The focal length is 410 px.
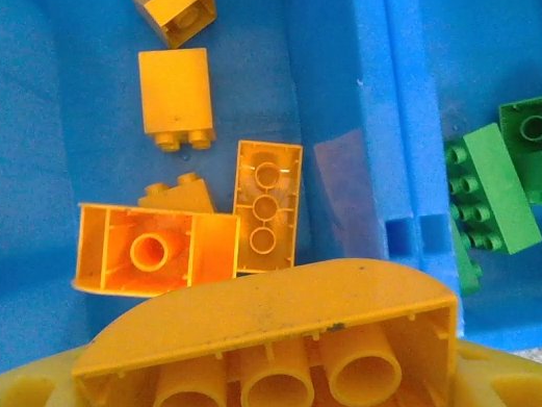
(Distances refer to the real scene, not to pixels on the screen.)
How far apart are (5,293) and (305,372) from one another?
0.427ft

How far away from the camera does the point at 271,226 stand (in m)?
0.206

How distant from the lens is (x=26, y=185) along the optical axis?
17.5 centimetres

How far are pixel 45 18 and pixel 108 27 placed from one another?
0.103ft

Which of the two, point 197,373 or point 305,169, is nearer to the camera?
point 197,373

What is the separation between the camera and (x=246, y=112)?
224mm

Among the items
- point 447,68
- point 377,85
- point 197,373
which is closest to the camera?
point 197,373

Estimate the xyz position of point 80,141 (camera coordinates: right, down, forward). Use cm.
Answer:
(-10.2, -3.3, 21.8)

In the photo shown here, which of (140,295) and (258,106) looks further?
(258,106)

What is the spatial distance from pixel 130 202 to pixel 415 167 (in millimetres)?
155

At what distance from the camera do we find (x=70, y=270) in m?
0.204

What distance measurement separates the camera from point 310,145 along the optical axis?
199 mm

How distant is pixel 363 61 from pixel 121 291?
11.1 centimetres

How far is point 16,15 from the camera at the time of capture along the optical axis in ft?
0.606

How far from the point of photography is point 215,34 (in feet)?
0.736

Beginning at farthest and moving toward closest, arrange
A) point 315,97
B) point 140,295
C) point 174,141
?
point 174,141
point 315,97
point 140,295

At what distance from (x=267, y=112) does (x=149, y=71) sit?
65mm

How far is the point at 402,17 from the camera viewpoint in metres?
0.117

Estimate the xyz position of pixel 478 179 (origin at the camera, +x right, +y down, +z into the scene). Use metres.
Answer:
(0.102, -0.012, 0.200)

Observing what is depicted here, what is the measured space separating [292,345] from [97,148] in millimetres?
182

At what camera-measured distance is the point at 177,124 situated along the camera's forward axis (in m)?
0.192

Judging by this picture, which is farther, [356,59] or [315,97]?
[315,97]

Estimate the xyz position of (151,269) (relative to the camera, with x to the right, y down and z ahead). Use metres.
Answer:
(-0.043, 0.024, 0.147)
